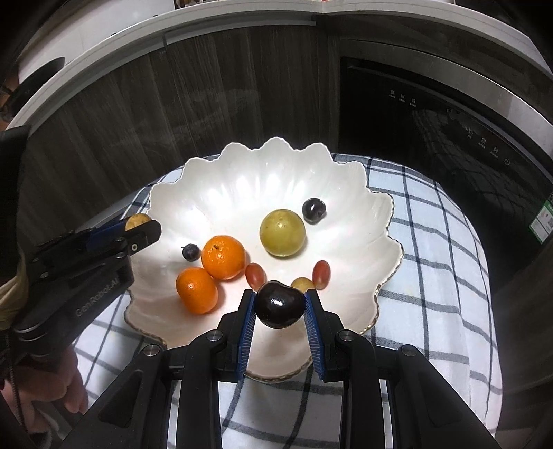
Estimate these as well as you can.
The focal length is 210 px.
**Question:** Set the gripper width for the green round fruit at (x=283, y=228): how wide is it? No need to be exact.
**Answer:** 5 centimeters

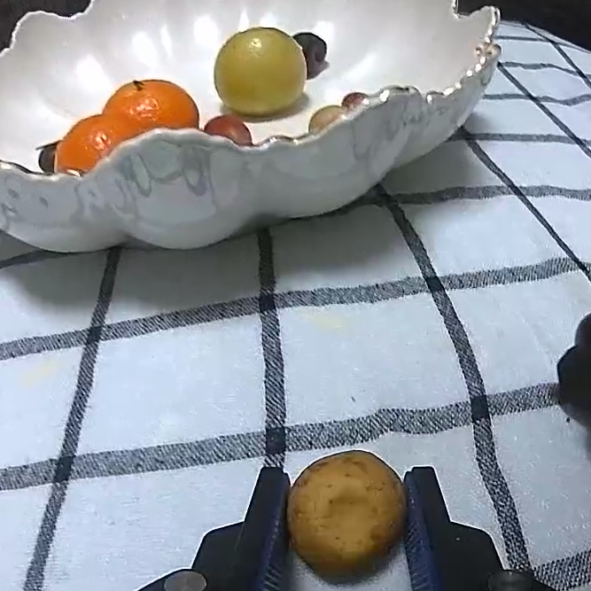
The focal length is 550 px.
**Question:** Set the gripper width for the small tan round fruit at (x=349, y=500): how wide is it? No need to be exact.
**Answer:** 3 centimeters

